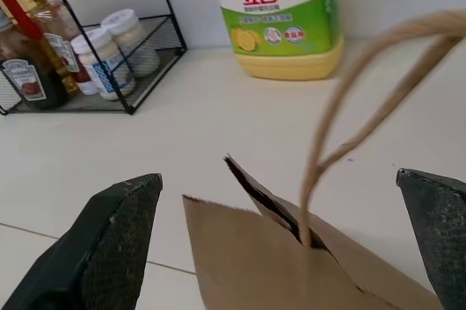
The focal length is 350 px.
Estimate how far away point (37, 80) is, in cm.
55.5
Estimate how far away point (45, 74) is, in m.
0.557
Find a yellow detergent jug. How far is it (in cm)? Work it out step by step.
Location: (276, 7)
Opposite edges: (223, 14), (336, 3)
Size in the image = sqrt((336 - 223)^2 + (14 - 3)^2) = 114 px
Real size: about 14.2 cm
Depth = focal length * real size / size in the image = 350 * 14.2 / 114 = 43.6 cm
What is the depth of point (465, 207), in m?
0.072
